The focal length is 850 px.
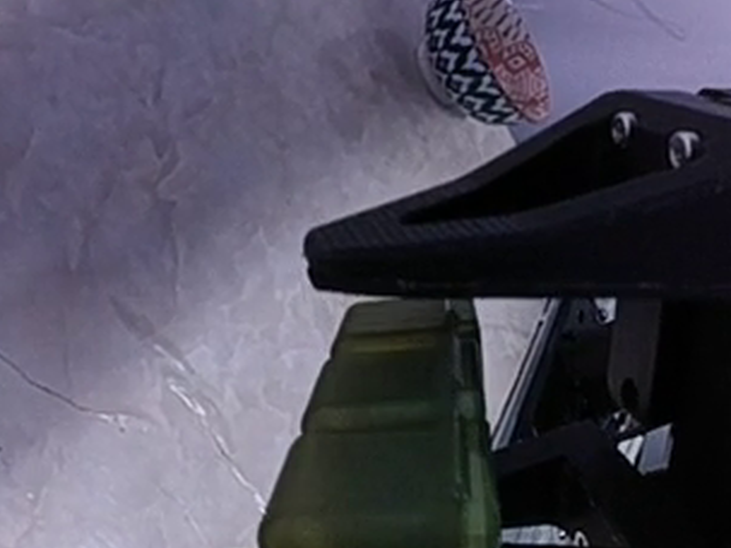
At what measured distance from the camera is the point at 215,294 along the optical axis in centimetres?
32.0

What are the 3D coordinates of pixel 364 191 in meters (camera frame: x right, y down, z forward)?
(-0.001, -0.043, 0.438)

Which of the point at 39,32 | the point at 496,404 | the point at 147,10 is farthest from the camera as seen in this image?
the point at 496,404

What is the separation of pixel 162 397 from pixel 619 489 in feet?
0.555

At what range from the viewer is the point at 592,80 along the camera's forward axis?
0.695 m

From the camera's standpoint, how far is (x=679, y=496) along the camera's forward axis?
159mm

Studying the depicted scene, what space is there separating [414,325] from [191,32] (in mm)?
272

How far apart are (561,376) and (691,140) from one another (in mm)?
440

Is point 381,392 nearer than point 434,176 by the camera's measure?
Yes

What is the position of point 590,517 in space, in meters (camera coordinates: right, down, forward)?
(0.043, 0.048, 0.157)

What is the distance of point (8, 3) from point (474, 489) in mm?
259

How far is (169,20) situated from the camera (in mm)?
346

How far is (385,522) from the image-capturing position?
7.9 centimetres

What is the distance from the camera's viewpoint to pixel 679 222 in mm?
112

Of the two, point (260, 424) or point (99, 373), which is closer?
point (99, 373)

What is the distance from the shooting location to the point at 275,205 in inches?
14.54

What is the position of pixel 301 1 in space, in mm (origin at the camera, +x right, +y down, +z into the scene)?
(-35, -148, 447)

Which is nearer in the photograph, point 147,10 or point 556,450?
point 556,450

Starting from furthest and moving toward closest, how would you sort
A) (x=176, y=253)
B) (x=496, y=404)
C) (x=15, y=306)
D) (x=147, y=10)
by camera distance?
(x=496, y=404)
(x=147, y=10)
(x=176, y=253)
(x=15, y=306)

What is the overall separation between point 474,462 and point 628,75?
65.6 centimetres

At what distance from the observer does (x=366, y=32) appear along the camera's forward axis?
50.0 cm

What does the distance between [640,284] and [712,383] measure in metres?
0.051

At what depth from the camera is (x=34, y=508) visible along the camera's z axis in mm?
226
